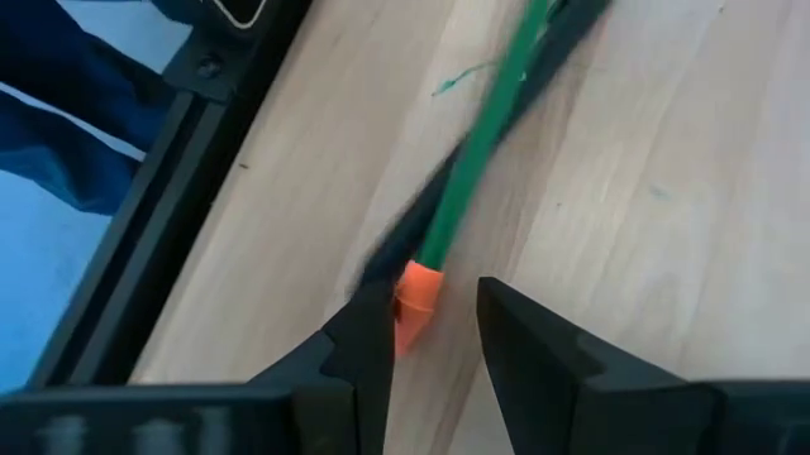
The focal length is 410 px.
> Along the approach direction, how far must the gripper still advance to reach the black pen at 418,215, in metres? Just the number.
0.013
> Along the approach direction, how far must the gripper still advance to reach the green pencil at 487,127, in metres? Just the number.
0.023
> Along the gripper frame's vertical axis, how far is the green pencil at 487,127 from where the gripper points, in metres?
up: 0.041
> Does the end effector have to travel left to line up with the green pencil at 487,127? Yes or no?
No.
